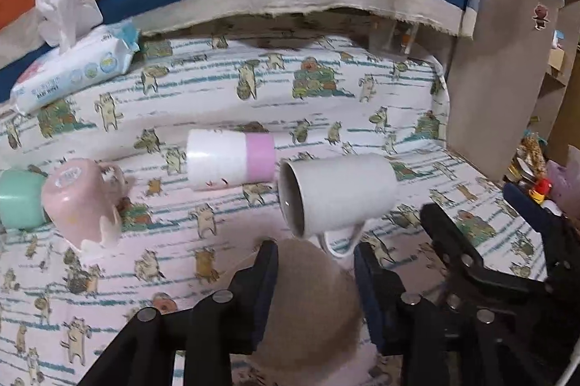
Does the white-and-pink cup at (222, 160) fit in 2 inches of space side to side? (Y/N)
N

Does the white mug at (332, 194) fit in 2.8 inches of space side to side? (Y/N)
N

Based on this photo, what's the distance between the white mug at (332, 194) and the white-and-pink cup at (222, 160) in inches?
About 5.4 inches

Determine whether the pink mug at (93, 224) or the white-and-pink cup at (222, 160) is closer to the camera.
The pink mug

